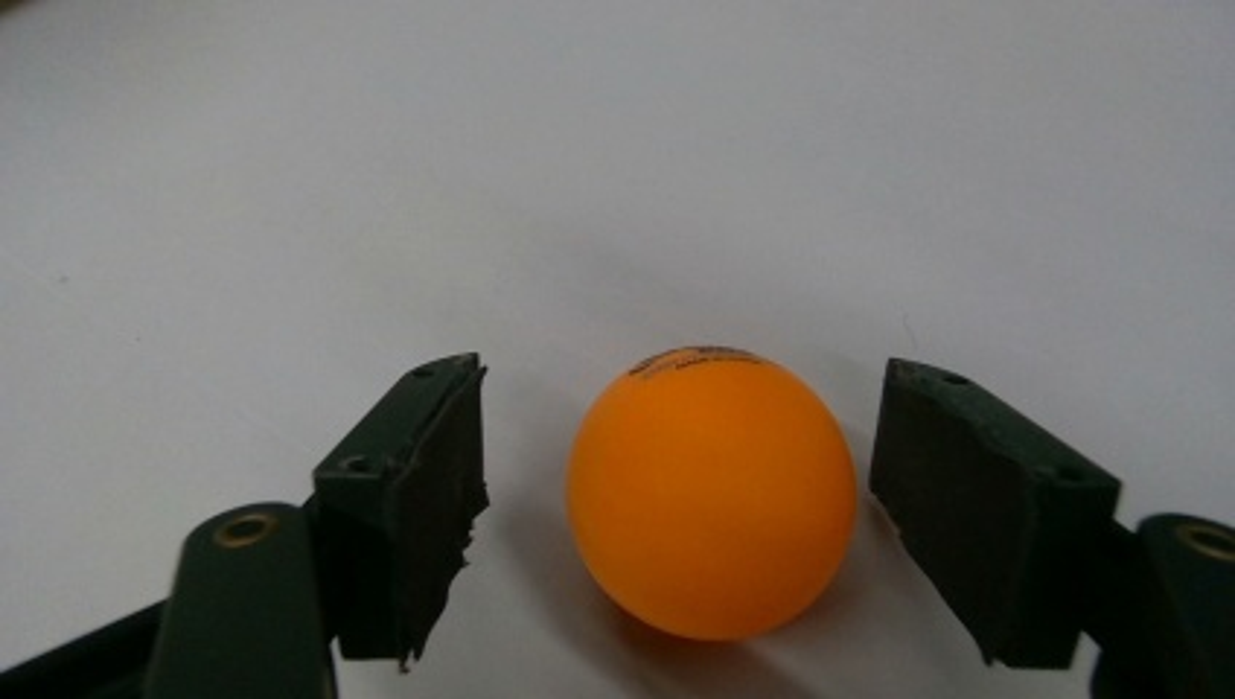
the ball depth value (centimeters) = 7.7
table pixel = (x=613, y=176)
